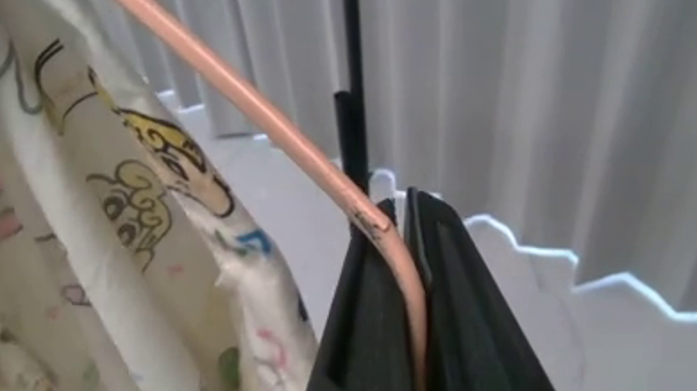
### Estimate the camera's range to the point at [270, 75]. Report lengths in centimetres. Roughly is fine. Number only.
187

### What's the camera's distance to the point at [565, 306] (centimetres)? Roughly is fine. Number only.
144

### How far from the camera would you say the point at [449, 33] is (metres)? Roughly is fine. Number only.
1.39

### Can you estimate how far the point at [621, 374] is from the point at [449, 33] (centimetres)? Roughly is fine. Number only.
89

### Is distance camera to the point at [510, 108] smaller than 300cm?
yes

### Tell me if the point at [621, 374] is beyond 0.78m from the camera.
yes

